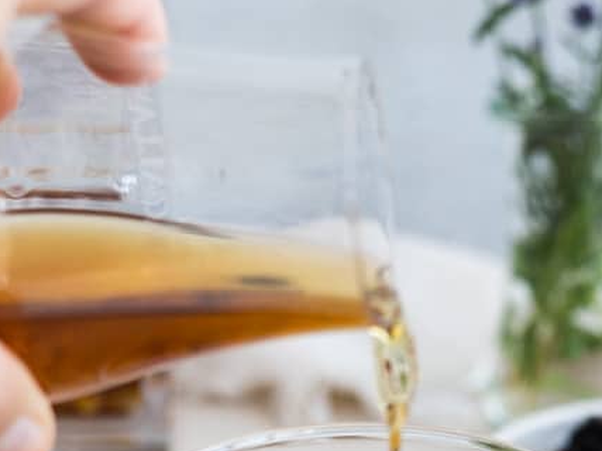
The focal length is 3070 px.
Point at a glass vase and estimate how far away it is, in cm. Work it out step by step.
Position in the image: (568, 264)
Endpoints: (551, 403), (585, 116)
Size in the image = √((585 - 551)² + (403 - 116)²) = 289 px
Real size ≈ 8.6 cm
Distance from the camera = focal length × real size / size in the image = 3070 × 8.6 / 289 = 91.4 cm
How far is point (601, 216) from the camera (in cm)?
90.4
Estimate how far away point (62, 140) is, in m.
0.591
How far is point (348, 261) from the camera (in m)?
0.576
